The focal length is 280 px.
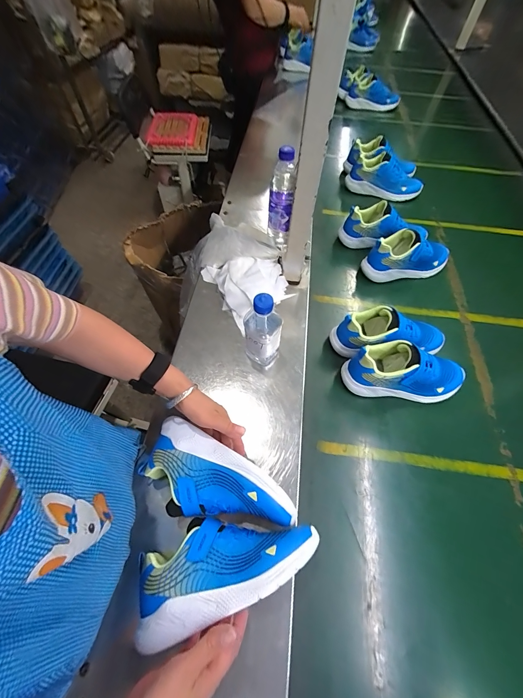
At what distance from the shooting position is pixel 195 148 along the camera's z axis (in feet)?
4.53

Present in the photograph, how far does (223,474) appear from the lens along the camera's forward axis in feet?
1.27

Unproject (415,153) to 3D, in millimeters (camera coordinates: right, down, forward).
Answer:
(628, -793, 1152)

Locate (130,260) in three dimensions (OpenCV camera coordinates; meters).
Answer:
(-0.441, -0.298, 0.955)

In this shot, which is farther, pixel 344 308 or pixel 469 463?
pixel 344 308

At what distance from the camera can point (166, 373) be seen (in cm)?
38.5

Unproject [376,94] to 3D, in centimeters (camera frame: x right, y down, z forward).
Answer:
(46.0, -102.1, 113.9)

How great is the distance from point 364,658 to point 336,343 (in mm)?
476

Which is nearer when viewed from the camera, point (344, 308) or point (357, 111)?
point (344, 308)

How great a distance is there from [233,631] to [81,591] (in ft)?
0.55

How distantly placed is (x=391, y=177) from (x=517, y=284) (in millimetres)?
534

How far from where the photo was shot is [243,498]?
1.243ft

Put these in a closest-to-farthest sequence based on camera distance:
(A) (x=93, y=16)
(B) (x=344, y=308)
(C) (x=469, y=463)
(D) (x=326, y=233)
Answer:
(C) (x=469, y=463) → (B) (x=344, y=308) → (D) (x=326, y=233) → (A) (x=93, y=16)

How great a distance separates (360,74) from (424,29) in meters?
0.96

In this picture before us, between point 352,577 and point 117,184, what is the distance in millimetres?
2366

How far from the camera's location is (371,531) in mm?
449

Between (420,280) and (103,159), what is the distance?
2253 millimetres

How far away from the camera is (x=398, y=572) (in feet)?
1.41

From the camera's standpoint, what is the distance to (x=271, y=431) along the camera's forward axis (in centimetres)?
50.3

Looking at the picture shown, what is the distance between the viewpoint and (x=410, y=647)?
1.263 ft

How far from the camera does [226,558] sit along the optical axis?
0.34 metres

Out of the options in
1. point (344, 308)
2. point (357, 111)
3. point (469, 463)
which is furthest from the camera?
point (357, 111)

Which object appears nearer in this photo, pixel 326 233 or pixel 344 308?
pixel 344 308
